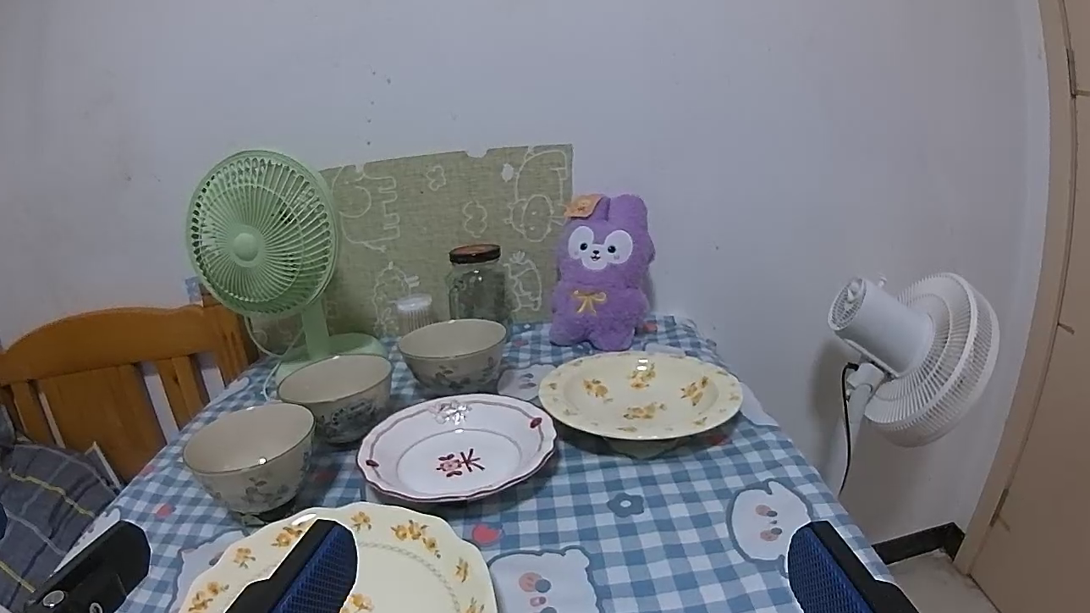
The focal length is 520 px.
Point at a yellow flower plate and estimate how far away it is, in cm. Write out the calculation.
Pixel: (629, 396)
Edges: (540, 395), (740, 395)
Span in pixels = 740 − 540 = 200 px
Physical span ≈ 19.7 cm
Depth = focal length × physical span / span in pixels = 520 × 19.7 / 200 = 51.2 cm
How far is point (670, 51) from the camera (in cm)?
66.0
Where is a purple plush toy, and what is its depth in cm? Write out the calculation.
Pixel: (606, 251)
Edges: (558, 268), (645, 275)
Span in pixels = √((645 − 558)² + (275 − 268)²) = 87 px
Physical span ≈ 11.9 cm
Depth = focal length × physical span / span in pixels = 520 × 11.9 / 87 = 71.1 cm
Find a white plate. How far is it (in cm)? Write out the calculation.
Pixel: (465, 446)
Edges: (359, 467), (554, 431)
Span in pixels = √((554 − 359)² + (467 − 431)²) = 198 px
Physical span ≈ 17.2 cm
Depth = focal length × physical span / span in pixels = 520 × 17.2 / 198 = 45.2 cm
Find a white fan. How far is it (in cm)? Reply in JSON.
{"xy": [930, 339], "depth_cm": 64.9}
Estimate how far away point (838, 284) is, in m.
0.828
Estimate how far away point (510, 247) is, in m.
0.766
